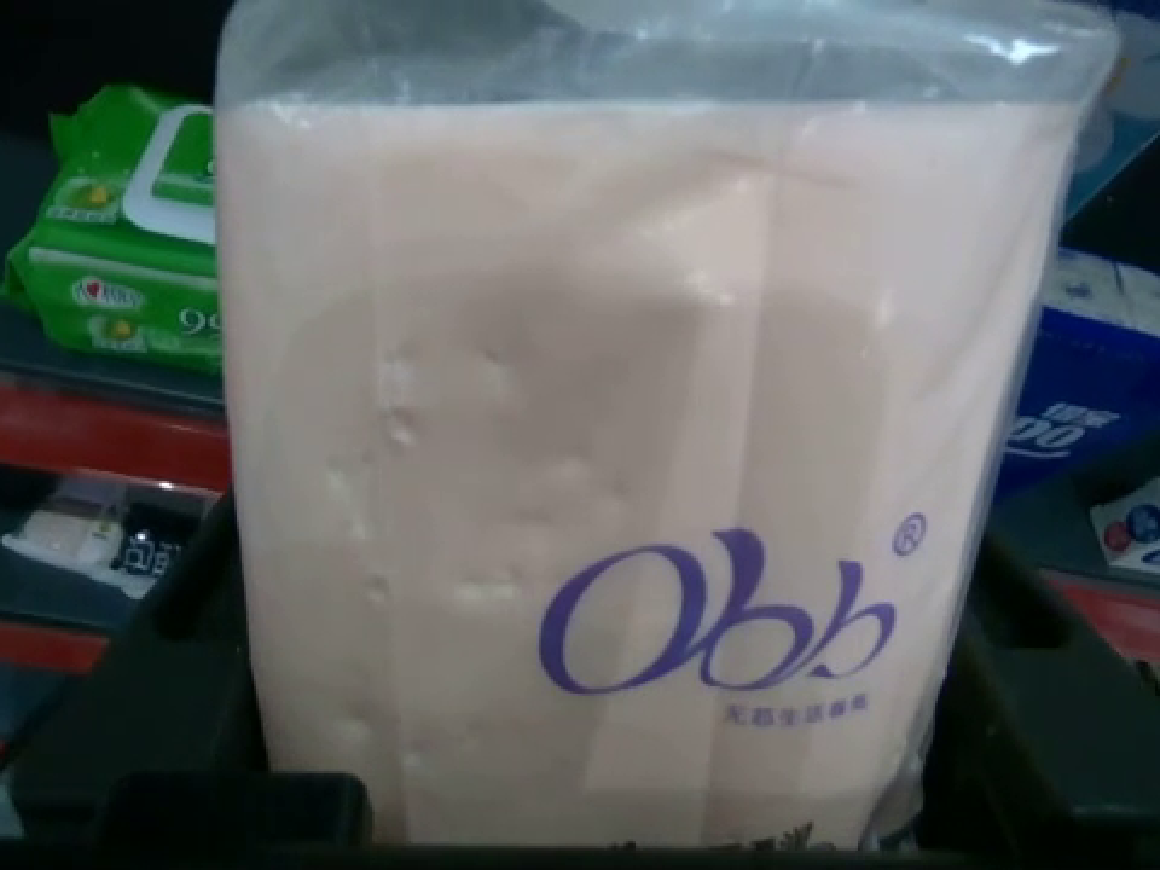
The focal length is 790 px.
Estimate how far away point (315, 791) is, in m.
0.07
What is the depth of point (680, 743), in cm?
7.0
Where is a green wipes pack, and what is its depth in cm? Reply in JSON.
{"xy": [112, 264], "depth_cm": 31.0}
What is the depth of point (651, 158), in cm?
5.4
